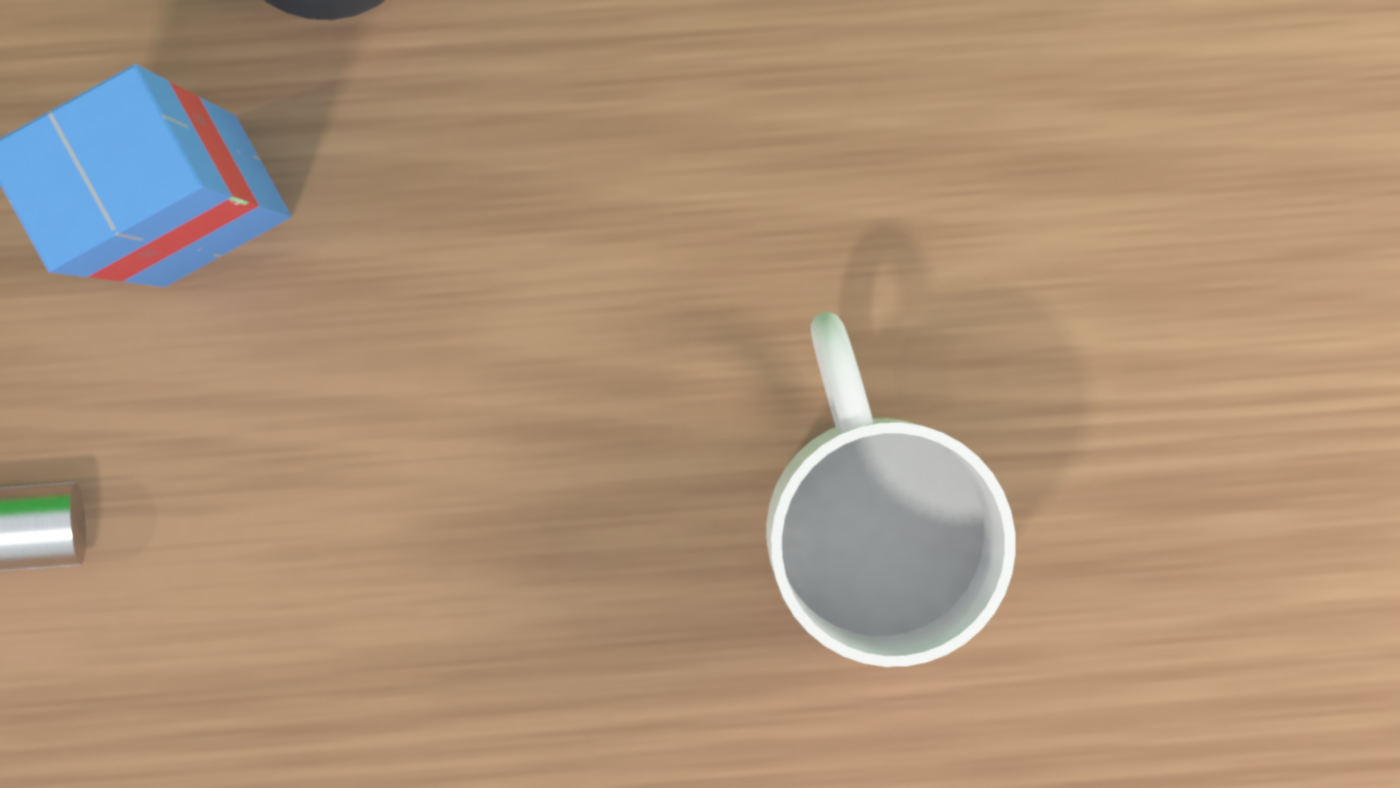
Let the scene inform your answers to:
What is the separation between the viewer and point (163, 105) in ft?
3.064

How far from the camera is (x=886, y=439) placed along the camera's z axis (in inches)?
44.10

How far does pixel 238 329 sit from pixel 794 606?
214mm

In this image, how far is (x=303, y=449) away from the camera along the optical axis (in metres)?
1.124

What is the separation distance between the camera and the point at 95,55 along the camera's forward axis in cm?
112.3

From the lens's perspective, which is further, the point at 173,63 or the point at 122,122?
the point at 173,63

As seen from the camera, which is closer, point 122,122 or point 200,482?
point 122,122

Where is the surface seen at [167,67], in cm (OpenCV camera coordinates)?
(-17.4, -10.6, 112.3)

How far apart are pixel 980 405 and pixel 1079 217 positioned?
69mm

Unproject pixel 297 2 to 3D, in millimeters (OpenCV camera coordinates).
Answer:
(-126, -122, 1075)

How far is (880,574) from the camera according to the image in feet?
3.677

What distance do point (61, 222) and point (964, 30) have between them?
0.334 m

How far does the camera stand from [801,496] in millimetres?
1120

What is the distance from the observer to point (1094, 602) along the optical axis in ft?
3.690

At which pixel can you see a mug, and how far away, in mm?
(886, 528), 1120 mm

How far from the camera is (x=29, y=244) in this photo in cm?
112.3

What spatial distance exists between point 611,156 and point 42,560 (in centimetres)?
22.5
